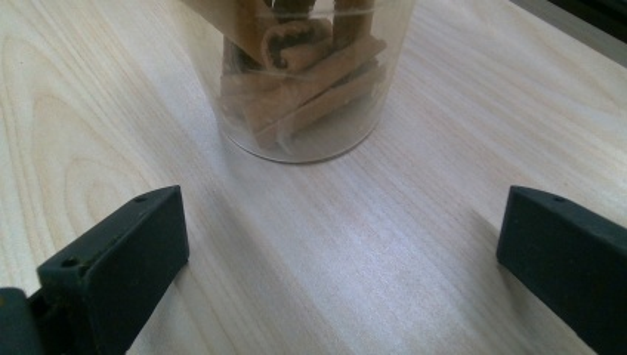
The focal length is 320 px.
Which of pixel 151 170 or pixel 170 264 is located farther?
pixel 151 170

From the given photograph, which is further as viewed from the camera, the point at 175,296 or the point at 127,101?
the point at 127,101

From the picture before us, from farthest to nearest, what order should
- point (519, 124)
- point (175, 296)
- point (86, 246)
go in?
1. point (519, 124)
2. point (175, 296)
3. point (86, 246)

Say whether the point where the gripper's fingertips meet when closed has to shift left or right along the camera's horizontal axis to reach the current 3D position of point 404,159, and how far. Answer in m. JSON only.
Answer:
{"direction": "right", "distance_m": 0.023}

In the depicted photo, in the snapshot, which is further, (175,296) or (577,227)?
(175,296)

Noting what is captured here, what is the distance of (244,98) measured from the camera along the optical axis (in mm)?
92

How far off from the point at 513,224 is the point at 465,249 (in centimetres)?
2.1

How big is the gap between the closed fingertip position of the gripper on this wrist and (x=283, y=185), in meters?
0.020

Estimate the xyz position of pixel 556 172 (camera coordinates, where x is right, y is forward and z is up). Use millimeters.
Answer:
(83, 109, 2)

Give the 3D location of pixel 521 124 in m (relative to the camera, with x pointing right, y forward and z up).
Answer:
(0.077, 0.118, 0.019)

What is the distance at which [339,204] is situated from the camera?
0.104 m

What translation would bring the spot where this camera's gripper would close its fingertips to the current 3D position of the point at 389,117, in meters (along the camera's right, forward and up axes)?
(0.020, 0.007, 0.029)

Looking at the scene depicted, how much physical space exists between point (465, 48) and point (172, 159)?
12.6 centimetres

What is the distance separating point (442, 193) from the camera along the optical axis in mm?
105

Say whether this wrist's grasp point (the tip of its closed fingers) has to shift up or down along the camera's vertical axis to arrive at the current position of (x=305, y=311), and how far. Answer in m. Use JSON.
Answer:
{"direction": "down", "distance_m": 0.031}

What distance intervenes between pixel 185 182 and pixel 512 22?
0.507 feet

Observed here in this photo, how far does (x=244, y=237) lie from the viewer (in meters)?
0.099

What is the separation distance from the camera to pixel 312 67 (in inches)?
3.24

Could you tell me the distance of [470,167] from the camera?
0.110 meters

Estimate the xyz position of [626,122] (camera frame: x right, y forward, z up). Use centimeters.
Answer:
(11.6, 11.8, 2.0)

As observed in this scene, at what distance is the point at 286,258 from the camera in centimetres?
9.6

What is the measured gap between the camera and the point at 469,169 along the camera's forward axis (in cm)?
10.9

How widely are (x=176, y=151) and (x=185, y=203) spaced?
2.1 centimetres

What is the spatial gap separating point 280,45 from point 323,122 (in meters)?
0.029

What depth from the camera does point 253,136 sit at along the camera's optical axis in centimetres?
10.5

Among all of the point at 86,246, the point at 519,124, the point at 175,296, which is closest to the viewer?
the point at 86,246
